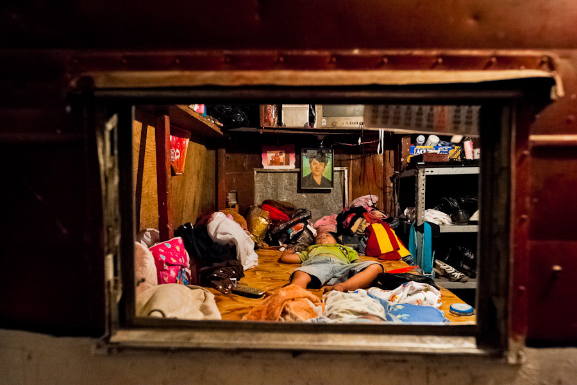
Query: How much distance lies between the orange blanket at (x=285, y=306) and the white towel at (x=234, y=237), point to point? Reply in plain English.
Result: 0.9 m
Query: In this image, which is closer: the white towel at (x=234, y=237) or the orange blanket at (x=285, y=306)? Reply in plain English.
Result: The nearer one is the orange blanket.
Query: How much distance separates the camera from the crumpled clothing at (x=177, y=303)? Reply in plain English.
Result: The camera is 1.4 m from the crumpled clothing at (x=177, y=303).
